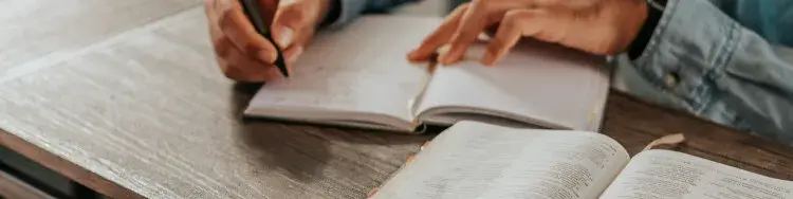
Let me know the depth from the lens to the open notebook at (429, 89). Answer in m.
~1.190 metres
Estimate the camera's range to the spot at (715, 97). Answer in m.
~1.211 metres
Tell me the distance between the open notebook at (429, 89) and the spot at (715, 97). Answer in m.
~0.235 metres
